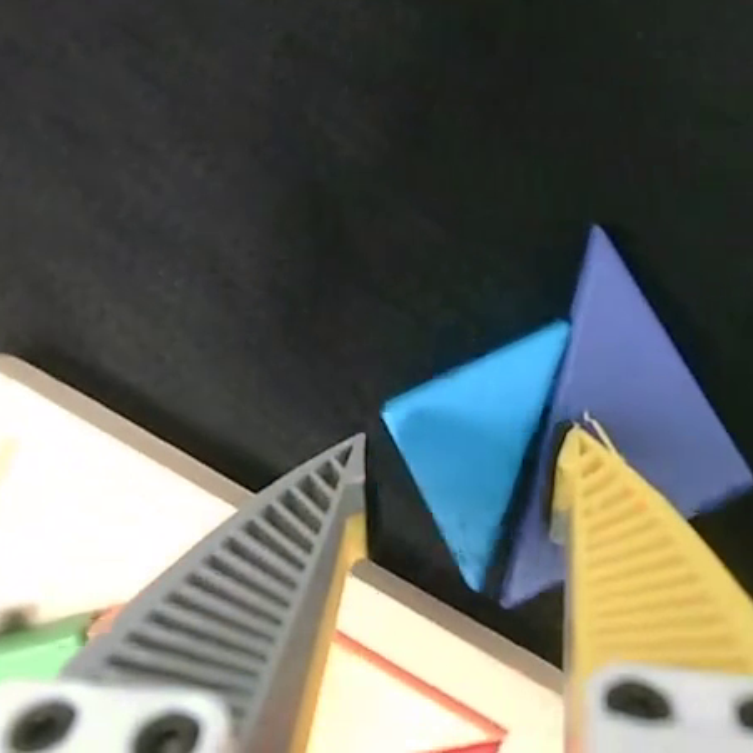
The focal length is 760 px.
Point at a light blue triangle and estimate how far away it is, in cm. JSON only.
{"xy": [459, 428], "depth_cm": 12.3}
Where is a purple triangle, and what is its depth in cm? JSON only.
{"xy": [623, 373], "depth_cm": 12.0}
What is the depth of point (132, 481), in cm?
13.5
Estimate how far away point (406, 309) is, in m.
0.13
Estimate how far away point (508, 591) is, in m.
0.13
